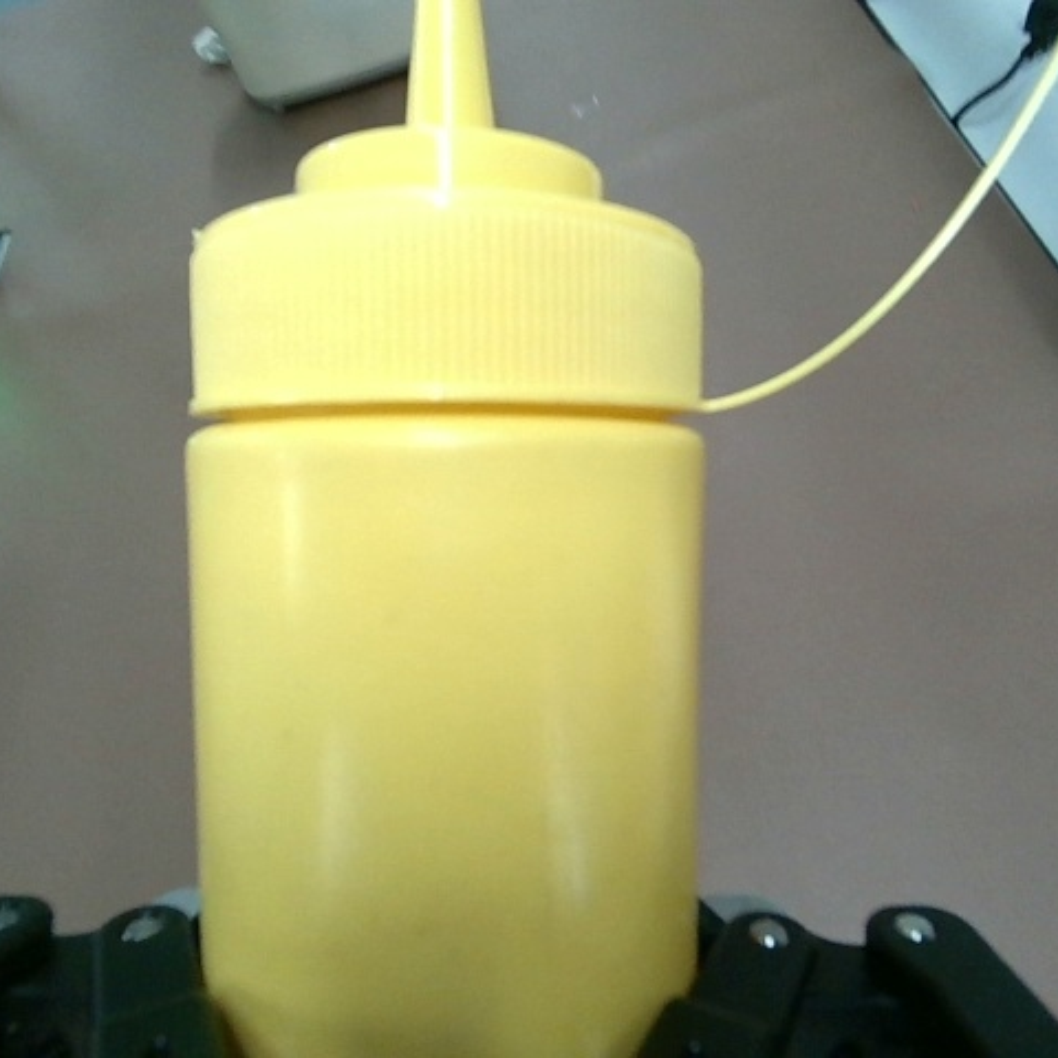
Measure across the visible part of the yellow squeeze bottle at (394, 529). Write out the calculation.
Real size ≈ 5.2 cm
Opposite edges: (190, 529), (699, 529)
Apparent size = 699 - 190 = 509 px
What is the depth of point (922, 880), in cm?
42.6
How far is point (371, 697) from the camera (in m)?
0.076
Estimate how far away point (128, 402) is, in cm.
74.7
